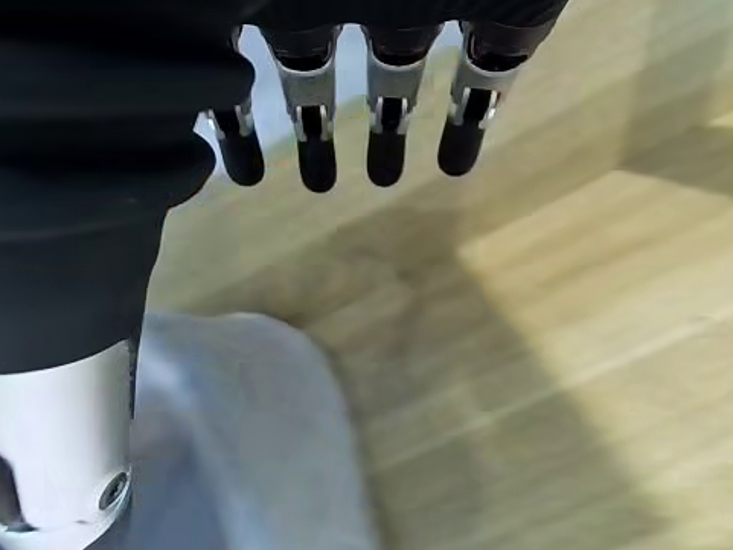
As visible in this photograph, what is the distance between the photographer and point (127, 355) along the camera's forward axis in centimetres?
7.1

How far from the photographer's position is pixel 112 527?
0.084 meters

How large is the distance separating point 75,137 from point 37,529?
0.062 meters

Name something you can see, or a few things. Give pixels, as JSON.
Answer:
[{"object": "grey slipper", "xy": [249, 483]}]

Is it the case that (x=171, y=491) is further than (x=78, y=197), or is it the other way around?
(x=171, y=491)

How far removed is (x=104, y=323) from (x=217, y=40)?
0.039 metres

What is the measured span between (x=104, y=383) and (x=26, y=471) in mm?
17

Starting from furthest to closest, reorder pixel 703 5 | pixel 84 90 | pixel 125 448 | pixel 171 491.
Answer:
pixel 703 5 > pixel 171 491 > pixel 125 448 > pixel 84 90

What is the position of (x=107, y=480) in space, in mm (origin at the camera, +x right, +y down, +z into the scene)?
(-41, 33, 78)

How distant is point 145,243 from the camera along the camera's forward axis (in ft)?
0.205

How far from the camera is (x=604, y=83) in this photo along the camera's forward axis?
0.184 m

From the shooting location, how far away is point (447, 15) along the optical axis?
83 mm

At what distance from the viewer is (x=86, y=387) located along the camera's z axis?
2.62 inches

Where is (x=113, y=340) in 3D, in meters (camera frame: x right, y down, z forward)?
(-0.035, 0.009, 0.067)

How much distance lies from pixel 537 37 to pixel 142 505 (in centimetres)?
15.3

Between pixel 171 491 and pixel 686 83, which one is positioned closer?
pixel 171 491

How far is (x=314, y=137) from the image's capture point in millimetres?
152

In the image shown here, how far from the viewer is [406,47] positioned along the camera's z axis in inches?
4.44
